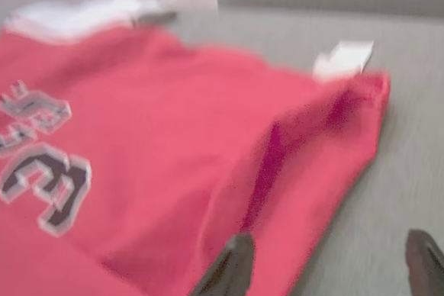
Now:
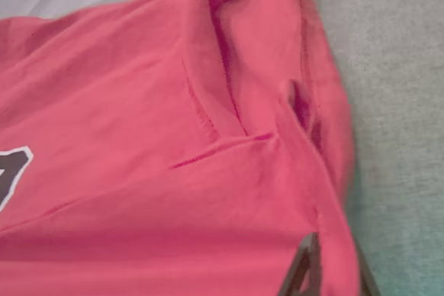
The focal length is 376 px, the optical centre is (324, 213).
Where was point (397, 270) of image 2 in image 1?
out of view
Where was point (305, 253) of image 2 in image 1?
on the gripper
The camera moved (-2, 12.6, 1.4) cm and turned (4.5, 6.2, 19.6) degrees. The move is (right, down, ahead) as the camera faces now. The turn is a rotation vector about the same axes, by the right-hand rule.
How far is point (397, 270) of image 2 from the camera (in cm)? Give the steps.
In image 1: out of view, so can't triangulate
Depth ≈ 10.7 cm
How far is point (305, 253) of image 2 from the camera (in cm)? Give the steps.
In image 1: it moves with the camera, so can't triangulate
Depth ≈ 9.2 cm
